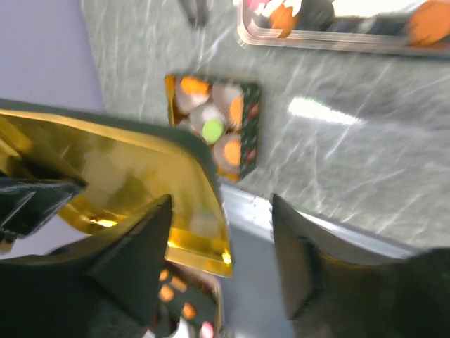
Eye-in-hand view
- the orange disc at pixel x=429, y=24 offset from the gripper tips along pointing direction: 22 centimeters
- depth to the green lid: 51 centimeters
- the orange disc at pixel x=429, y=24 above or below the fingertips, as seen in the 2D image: above
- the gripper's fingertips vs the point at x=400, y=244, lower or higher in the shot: higher
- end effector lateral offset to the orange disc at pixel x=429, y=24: right: 22 centimeters
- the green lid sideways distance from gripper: left: 3 centimeters
